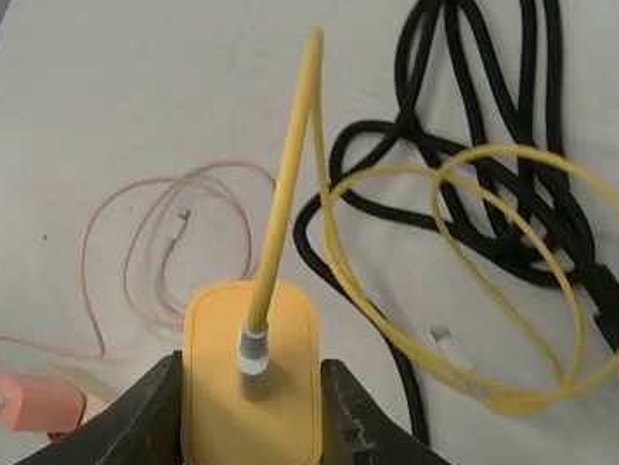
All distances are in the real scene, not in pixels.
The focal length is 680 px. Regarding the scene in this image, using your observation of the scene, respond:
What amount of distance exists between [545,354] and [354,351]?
0.316ft

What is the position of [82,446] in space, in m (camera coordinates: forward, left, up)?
(0.090, 0.031, -0.029)

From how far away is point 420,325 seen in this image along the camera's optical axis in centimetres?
32.5

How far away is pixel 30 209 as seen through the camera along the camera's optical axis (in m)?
0.577

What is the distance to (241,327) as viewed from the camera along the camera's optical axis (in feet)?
0.412

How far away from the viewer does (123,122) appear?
525 mm

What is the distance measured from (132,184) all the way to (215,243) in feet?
0.355

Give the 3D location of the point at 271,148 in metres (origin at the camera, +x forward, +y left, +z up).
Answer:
(0.420, 0.024, 0.050)

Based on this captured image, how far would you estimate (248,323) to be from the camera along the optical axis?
125 millimetres

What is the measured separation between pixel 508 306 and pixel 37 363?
36.9 cm

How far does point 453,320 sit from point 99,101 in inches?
14.39

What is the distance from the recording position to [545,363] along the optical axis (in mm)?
286

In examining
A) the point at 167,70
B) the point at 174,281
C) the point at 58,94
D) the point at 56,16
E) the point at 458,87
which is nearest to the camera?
the point at 458,87

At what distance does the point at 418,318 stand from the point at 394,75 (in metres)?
0.132

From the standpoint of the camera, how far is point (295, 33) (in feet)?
1.429

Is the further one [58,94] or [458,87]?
[58,94]

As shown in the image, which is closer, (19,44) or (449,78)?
(449,78)

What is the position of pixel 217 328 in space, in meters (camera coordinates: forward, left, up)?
(0.138, 0.019, -0.020)

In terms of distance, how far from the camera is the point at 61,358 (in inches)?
19.30

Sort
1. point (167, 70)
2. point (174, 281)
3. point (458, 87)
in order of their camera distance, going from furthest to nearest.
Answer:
1. point (167, 70)
2. point (174, 281)
3. point (458, 87)

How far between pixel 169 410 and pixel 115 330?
0.360 m

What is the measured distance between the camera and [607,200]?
0.291 metres

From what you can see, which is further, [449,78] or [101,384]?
[101,384]
